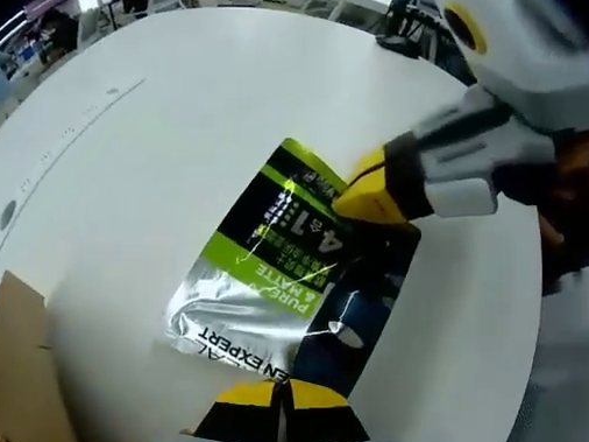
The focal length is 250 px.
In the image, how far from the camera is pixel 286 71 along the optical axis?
10.26 inches

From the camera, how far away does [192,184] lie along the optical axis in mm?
168

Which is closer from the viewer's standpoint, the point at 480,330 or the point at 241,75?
the point at 480,330

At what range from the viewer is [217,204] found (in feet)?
0.531

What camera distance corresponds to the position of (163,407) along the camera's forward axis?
0.315 ft

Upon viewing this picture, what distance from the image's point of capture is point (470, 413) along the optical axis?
0.350ft

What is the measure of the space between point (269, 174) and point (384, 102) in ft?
0.619

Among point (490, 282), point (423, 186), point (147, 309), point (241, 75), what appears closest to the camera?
point (423, 186)

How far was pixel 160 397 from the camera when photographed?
0.325ft

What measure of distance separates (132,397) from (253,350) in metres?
0.087

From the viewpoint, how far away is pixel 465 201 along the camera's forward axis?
0.088m

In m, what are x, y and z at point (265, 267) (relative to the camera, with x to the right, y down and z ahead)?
(-0.017, 0.027, 0.141)

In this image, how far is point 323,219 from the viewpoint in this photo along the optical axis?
158 millimetres

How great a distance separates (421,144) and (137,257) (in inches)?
7.20

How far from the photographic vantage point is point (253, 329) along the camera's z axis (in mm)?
124

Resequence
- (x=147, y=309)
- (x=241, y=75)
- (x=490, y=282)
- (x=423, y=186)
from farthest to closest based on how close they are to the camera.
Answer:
(x=241, y=75)
(x=490, y=282)
(x=147, y=309)
(x=423, y=186)

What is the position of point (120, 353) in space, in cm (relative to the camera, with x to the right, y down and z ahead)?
(-10.9, 7.7, 10.7)

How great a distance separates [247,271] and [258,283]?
0.010 metres

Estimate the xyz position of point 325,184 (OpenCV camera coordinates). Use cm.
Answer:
(2.1, -2.5, 16.5)

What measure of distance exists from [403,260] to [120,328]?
0.193 meters

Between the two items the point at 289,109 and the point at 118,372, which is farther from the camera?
the point at 289,109

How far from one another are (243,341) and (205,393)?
0.040 m

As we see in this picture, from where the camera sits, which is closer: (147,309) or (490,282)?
(147,309)
